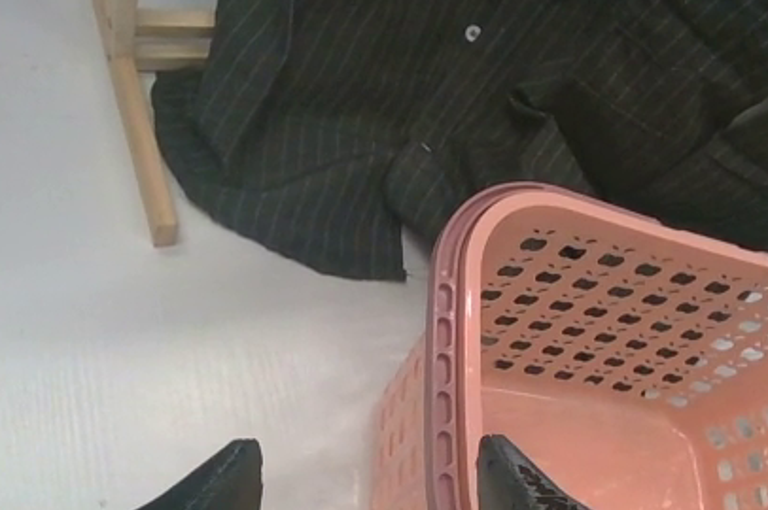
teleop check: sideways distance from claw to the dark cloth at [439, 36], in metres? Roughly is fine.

0.03m right.

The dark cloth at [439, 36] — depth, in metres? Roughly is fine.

Around 0.53m.

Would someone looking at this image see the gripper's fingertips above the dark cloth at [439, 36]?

No.

